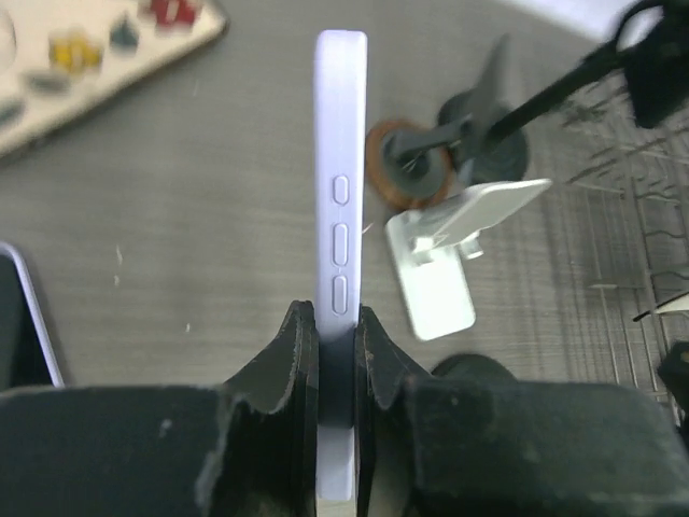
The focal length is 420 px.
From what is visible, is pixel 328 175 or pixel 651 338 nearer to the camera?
pixel 328 175

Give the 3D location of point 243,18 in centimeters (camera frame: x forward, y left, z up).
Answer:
(35.8, 8.7, 20.7)

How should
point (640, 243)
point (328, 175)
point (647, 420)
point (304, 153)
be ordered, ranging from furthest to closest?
point (640, 243), point (304, 153), point (328, 175), point (647, 420)

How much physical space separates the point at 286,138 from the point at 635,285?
1.437 feet

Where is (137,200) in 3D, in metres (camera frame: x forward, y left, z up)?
(0.291, 0.144, 0.041)

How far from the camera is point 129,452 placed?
30 mm

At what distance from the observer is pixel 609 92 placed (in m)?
0.542

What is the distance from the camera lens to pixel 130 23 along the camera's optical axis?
30.4 centimetres

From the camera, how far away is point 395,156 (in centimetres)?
37.1

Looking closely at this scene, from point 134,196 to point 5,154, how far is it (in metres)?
0.073

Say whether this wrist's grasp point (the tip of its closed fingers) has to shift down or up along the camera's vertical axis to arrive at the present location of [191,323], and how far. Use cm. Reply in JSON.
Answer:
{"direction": "down", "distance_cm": 2.5}

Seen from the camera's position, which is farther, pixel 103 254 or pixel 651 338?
pixel 651 338

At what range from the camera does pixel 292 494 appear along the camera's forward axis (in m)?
0.071

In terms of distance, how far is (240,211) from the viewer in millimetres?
320

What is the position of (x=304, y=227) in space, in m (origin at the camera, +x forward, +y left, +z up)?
(0.338, 0.033, 0.026)

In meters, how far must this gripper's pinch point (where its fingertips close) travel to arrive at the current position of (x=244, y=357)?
0.171

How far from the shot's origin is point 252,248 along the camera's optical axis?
31.8cm

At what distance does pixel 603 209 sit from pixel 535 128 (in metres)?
0.129

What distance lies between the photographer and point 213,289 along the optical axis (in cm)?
29.9

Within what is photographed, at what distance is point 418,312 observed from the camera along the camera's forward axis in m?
0.358

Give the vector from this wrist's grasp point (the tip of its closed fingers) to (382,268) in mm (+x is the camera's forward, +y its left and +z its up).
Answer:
(211, -35, 12)

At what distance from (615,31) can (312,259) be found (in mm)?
272

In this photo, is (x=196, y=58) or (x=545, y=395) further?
(x=196, y=58)

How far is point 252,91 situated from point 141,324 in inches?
8.00

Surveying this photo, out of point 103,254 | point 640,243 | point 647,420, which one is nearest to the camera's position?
point 647,420

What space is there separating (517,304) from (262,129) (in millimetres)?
289

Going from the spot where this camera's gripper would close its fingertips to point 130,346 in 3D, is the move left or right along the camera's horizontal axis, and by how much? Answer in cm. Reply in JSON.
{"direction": "left", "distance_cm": 13.5}
